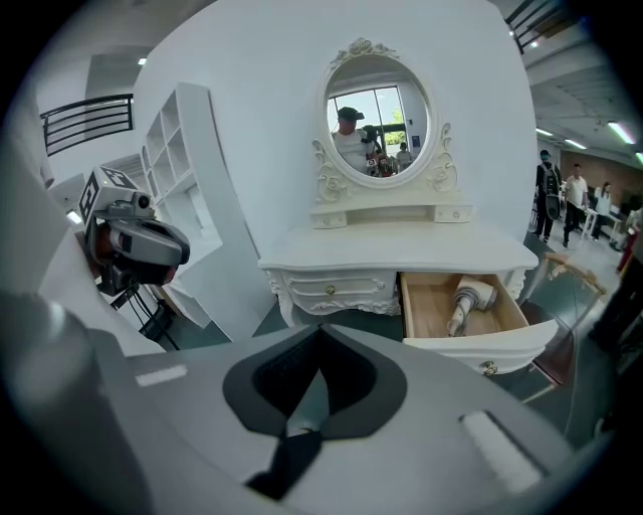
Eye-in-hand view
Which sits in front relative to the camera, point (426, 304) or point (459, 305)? Point (459, 305).
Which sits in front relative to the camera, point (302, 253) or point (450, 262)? Point (450, 262).
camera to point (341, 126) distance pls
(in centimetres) 59.5 cm.
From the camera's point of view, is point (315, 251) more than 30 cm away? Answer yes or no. Yes.
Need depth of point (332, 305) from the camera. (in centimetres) 56.7 cm.
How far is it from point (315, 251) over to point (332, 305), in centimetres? 21.4 cm.
